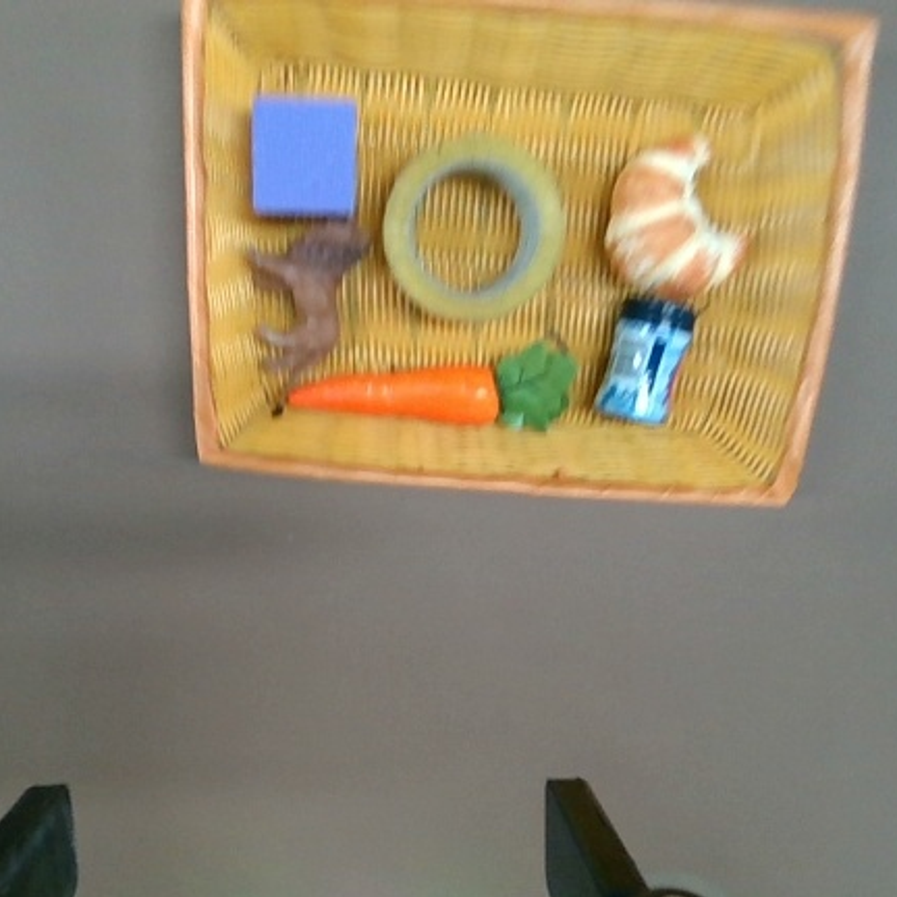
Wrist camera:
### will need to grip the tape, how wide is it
4 inches

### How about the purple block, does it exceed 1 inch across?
yep

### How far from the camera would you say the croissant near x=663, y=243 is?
20 inches

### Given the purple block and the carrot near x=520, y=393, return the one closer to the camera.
the purple block

